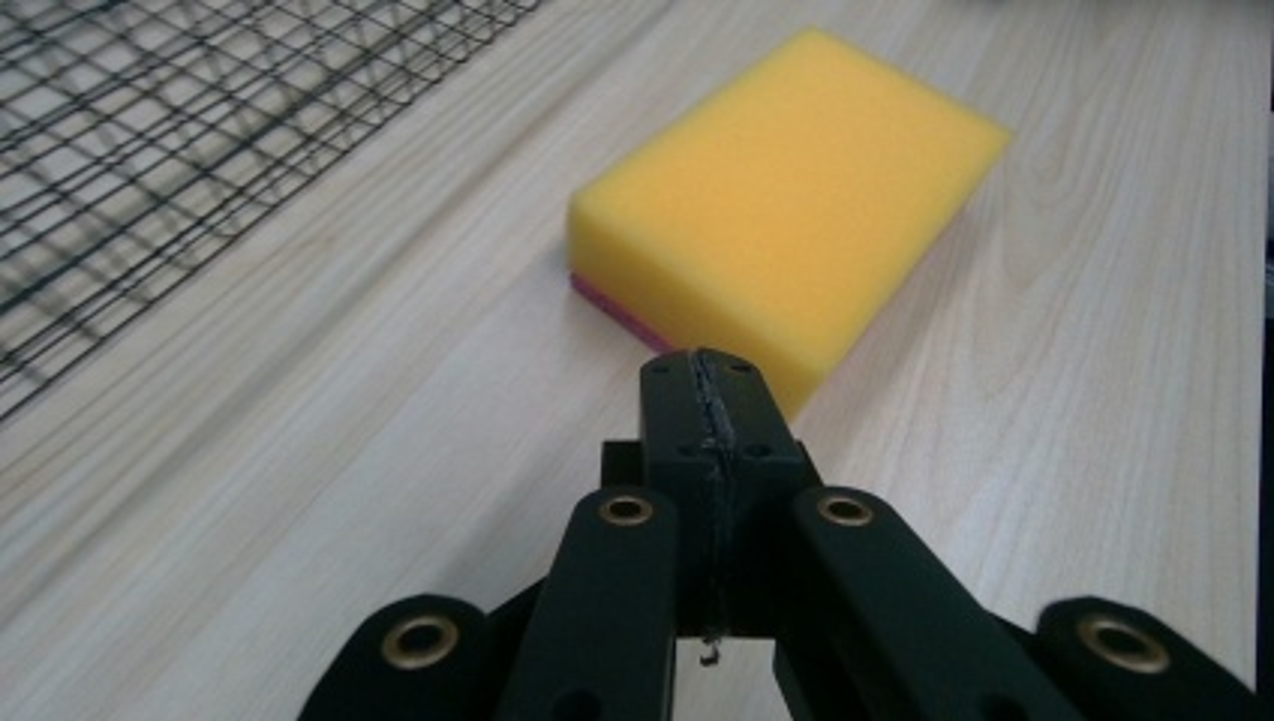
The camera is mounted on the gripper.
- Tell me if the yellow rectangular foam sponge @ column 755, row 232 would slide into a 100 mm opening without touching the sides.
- yes
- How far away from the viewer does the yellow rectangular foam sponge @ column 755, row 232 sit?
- 149 mm
